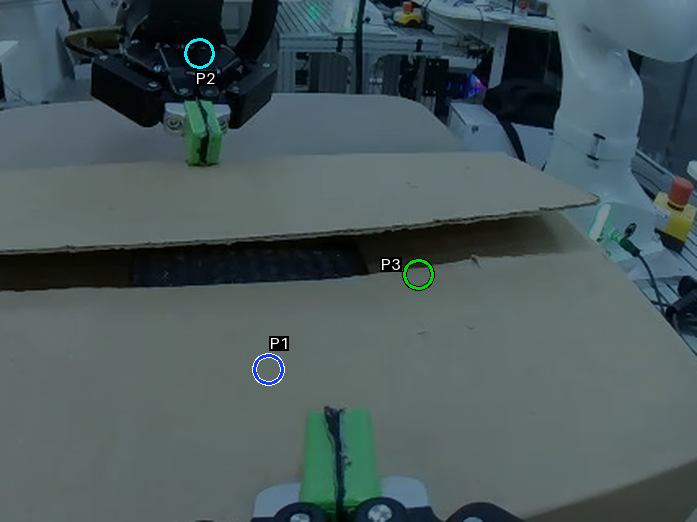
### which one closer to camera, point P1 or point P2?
point P1

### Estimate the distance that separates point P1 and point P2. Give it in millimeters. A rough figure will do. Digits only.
276

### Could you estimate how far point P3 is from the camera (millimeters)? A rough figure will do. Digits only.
254

